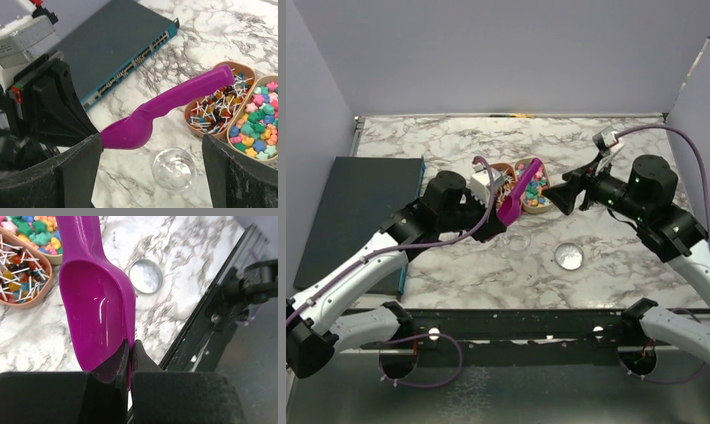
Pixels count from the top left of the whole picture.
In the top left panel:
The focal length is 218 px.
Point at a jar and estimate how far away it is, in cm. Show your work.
Position in the image: (174, 170)
Endpoints: (163, 187), (184, 150)
Size in pixels = sqrt((184 - 163)^2 + (187 - 150)^2) = 43 px
True size ≈ 9.1 cm
Depth = focal length * true size / size in pixels = 218 * 9.1 / 43 = 46.1 cm
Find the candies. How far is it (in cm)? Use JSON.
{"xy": [268, 123], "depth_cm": 43.7}
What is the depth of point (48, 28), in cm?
18.0
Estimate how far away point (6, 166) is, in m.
0.47
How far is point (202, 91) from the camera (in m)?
0.23
